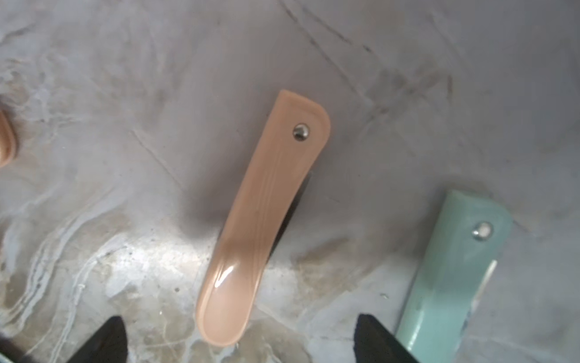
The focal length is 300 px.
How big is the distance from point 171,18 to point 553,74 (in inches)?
5.16

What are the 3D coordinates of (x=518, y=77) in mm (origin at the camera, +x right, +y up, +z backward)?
(76, 33, -113)

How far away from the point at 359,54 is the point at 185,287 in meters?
0.111

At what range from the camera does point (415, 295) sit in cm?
13.0

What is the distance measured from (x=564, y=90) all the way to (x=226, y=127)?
0.380 feet

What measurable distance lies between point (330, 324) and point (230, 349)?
0.045m

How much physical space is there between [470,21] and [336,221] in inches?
3.06

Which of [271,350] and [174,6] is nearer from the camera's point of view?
[174,6]

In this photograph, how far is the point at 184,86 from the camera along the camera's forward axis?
10.4 cm

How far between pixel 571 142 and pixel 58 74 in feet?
0.612

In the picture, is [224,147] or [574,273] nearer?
[224,147]

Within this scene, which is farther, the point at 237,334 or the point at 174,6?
the point at 237,334

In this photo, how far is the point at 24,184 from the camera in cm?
10.9

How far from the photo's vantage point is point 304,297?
13.1cm

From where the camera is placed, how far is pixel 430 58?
0.358 feet

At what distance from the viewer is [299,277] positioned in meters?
0.128

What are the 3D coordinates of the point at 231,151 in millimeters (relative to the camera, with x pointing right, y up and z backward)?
(-23, 11, -112)

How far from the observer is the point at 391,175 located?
0.119 meters

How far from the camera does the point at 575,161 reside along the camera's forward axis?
0.402 ft

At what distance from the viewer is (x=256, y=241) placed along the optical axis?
11.3 cm

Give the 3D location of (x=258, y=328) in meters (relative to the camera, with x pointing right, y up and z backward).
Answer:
(-0.015, -0.060, -0.134)
